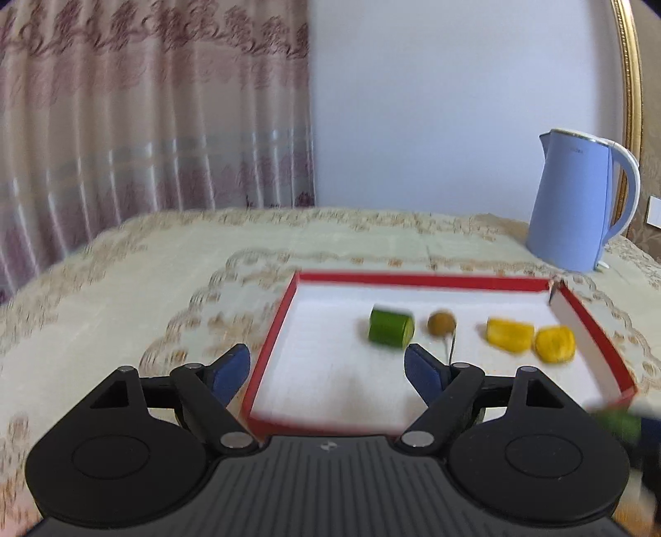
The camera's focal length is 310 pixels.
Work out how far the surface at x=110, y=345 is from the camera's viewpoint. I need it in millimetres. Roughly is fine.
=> 261 millimeters.
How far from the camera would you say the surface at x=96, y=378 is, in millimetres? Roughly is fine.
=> 217 millimeters.
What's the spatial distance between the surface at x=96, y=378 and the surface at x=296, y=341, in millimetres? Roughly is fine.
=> 200 millimeters.
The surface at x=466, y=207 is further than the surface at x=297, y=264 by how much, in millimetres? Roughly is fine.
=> 689 millimeters.
